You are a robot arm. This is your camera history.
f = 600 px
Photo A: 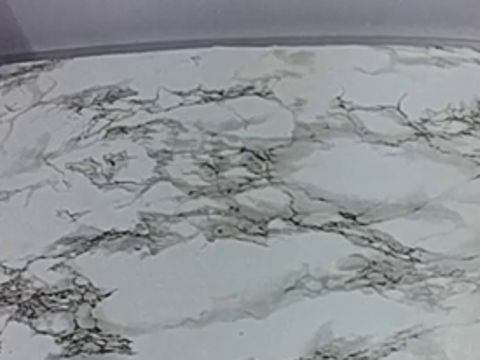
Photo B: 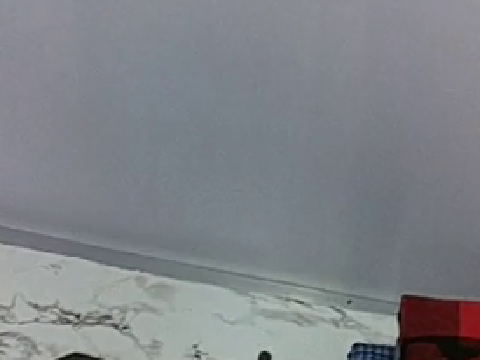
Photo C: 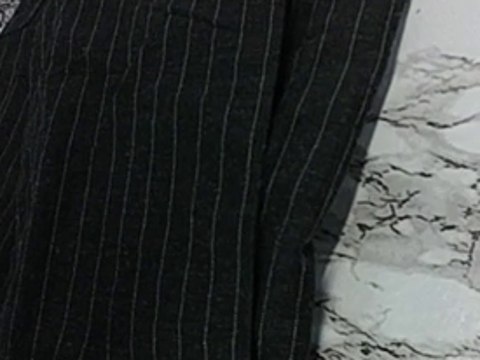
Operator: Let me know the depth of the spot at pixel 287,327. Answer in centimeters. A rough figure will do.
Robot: 21 cm
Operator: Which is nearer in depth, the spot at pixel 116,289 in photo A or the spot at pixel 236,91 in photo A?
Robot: the spot at pixel 116,289 in photo A
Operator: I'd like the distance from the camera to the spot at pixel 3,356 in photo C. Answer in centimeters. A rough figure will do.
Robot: 26 cm
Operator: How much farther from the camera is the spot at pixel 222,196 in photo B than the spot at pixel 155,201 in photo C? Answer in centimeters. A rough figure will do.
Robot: 28 cm
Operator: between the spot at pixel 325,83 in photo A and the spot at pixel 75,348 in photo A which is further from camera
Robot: the spot at pixel 325,83 in photo A
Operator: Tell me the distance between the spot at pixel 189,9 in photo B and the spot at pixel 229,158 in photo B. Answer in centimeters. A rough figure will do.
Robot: 13 cm
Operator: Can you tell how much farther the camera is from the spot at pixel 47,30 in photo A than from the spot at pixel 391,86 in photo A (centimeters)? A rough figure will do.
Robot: 21 cm
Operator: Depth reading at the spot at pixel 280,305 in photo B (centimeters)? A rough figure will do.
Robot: 53 cm
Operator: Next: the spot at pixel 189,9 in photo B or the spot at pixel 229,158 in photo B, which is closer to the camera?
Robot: the spot at pixel 189,9 in photo B
